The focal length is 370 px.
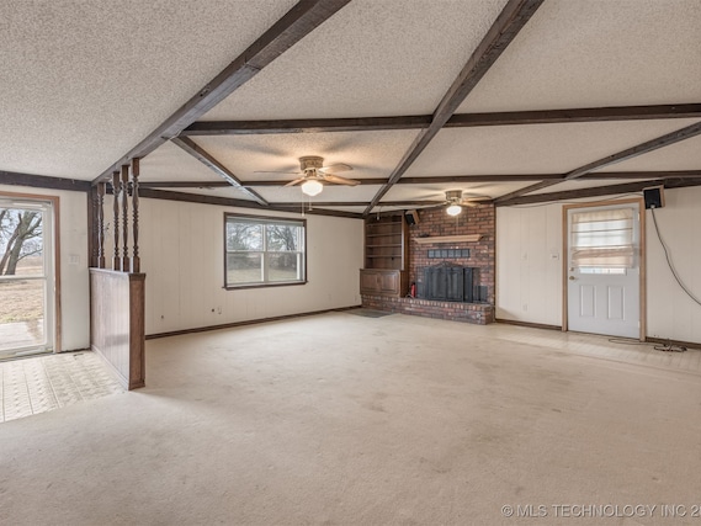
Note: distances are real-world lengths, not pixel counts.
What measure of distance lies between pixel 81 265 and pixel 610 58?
575 cm

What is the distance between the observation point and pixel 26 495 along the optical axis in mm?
1843

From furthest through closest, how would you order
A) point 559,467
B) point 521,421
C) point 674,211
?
point 674,211 → point 521,421 → point 559,467

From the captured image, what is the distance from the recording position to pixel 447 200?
6043 millimetres

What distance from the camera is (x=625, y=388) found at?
3547mm

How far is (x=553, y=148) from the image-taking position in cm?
368

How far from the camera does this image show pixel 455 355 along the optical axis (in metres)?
4.63

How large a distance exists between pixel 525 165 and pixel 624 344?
301cm

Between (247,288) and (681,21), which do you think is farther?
(247,288)

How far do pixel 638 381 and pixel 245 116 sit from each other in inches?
172

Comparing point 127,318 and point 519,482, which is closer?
point 519,482

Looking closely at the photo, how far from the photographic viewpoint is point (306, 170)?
12.6ft

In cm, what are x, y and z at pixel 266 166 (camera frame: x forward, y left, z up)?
(412, 95, 109)

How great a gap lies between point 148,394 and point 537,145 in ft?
14.1

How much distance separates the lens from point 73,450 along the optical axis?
7.49ft

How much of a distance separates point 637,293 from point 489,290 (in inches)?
84.7

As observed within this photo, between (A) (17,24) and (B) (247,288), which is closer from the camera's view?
(A) (17,24)

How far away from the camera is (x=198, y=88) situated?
2175 mm

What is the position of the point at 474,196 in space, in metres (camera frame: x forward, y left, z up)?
(6.74, -2.22, 1.20)

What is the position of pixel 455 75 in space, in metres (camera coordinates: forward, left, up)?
(2.18, -0.60, 1.09)

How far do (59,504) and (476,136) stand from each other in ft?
12.3

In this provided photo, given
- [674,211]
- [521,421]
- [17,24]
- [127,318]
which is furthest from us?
[674,211]

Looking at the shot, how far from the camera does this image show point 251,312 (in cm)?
666
